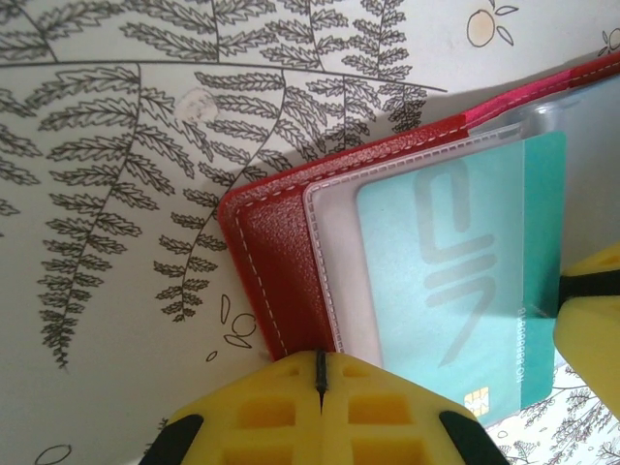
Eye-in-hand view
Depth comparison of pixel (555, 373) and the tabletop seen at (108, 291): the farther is pixel (555, 373).
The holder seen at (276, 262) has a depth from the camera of 0.079 metres.
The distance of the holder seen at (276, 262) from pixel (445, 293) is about 0.045 metres.
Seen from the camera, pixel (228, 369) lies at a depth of 0.087 metres.
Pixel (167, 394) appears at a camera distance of 0.082 metres.
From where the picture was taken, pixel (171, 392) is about 0.083 metres away.
